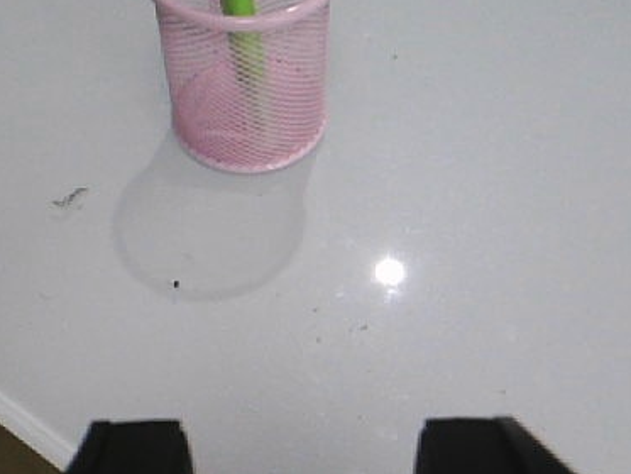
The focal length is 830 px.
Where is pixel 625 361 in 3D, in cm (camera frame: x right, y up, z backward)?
(13.3, -5.4, -36.5)

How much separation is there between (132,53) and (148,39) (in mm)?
13

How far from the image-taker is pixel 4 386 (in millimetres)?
350

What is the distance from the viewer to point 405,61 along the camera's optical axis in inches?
18.48

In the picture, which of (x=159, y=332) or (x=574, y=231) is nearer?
(x=159, y=332)

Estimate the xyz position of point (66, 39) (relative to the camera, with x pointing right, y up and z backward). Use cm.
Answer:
(-14.2, 11.2, -47.4)

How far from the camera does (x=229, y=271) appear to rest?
1.266 feet

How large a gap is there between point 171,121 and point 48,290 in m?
0.115

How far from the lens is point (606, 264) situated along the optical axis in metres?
0.394

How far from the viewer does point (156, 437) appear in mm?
106

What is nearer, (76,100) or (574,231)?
(574,231)

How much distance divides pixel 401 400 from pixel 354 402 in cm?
2.0

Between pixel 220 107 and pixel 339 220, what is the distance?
79 millimetres

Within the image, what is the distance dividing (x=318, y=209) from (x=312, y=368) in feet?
0.283

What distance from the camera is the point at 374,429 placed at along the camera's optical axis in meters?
0.343

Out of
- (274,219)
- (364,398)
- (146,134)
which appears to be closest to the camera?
(364,398)

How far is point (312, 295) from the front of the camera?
0.380 m

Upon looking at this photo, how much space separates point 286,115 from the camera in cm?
39.5

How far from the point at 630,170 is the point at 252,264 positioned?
197mm

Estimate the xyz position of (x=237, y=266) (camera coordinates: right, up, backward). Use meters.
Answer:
(-0.036, -0.014, -0.388)

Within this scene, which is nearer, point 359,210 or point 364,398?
point 364,398

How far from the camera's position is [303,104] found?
39.8cm

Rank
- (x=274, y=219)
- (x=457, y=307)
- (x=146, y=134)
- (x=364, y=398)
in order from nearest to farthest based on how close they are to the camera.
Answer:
(x=364, y=398) → (x=457, y=307) → (x=274, y=219) → (x=146, y=134)
